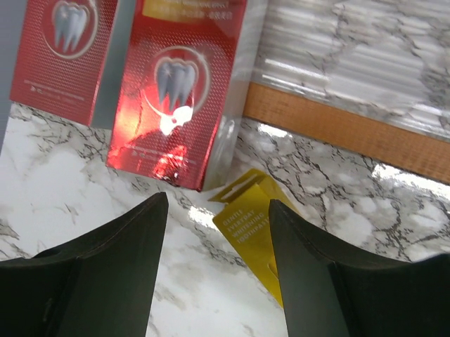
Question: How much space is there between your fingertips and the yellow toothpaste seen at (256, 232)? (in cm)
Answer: I'd put it at 3.1cm.

